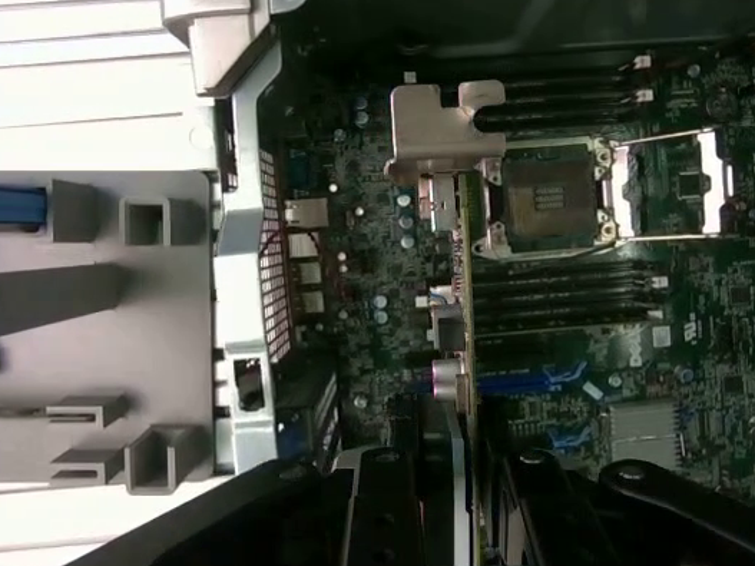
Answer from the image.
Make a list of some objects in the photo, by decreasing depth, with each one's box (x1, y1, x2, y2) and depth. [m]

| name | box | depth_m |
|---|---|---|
| blue plastic part | [547, 426, 592, 453] | 0.362 |
| blue plastic part | [287, 149, 315, 191] | 0.350 |
| blue plastic part | [276, 421, 308, 460] | 0.249 |

